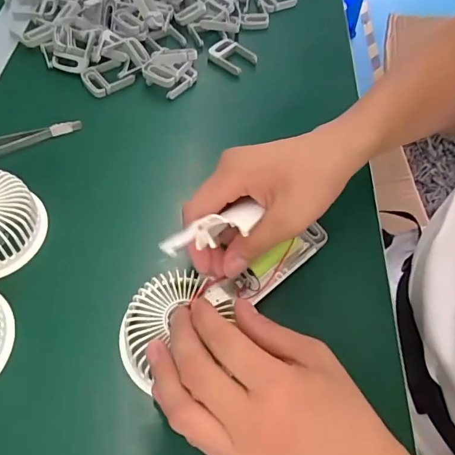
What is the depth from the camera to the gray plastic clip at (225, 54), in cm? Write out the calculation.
Edge pixels: (217, 41), (255, 65)
Actual size across the view ~ 5.2 cm
Size in the image = sqrt((255 - 217)**2 + (65 - 41)**2) = 45 px
Focal length ~ 420 px
Distance = focal length * actual size / size in the image = 420 * 5.2 / 45 = 48.5 cm
